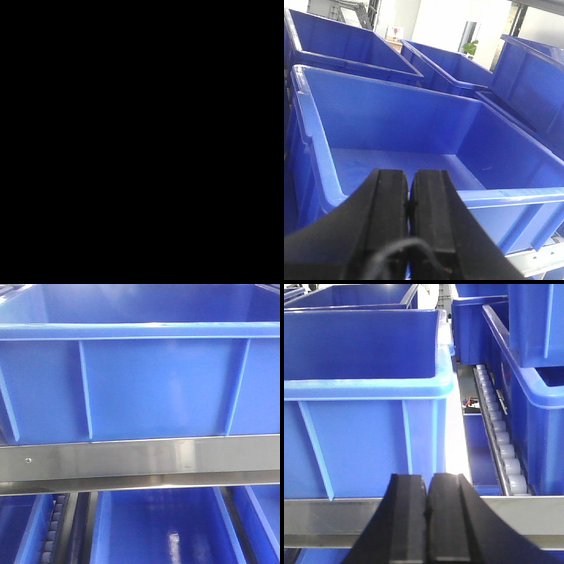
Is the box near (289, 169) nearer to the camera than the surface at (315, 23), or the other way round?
Closer: the box near (289, 169)
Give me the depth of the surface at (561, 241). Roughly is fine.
64 centimeters from the camera.
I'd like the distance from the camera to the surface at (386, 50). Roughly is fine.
Its depth is about 99 centimeters.
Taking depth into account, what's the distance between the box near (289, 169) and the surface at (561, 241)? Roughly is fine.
It's about 57 centimeters.
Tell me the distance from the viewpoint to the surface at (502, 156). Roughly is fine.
The camera is 69 centimeters from the surface at (502, 156).
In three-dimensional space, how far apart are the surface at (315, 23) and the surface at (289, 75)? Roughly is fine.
I'd say 30 centimeters.
